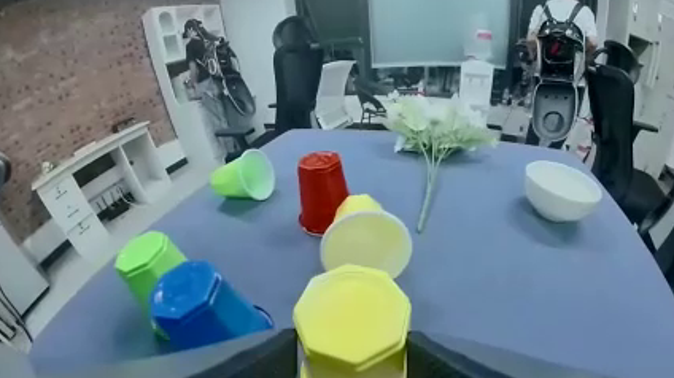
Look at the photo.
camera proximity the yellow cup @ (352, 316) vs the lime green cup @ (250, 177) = The yellow cup
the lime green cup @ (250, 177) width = 0.06 meters
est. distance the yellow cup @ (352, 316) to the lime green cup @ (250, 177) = 0.29 meters
